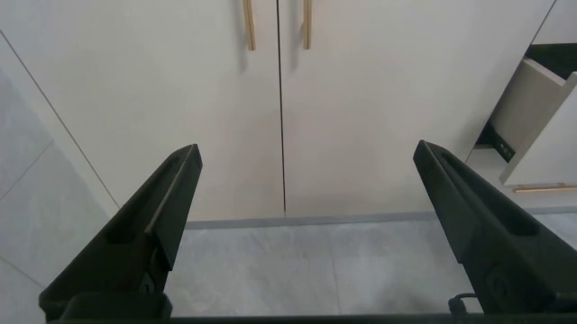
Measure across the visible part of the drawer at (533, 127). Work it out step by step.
Physical size ≈ 23.2 cm
Opposite edges: (533, 46), (533, 184)
Size in pixels = 184 − 46 = 138 px
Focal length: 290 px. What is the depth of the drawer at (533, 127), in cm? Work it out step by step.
Distance = focal length × physical size / size in pixels = 290 × 23.2 / 138 = 48.8 cm
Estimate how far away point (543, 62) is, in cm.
48.3
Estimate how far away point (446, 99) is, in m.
0.517
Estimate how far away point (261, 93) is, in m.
0.487
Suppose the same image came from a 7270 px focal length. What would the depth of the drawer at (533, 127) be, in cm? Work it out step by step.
Distance = focal length × physical size / size in pixels = 7270 × 23.2 / 138 = 1222.2 cm
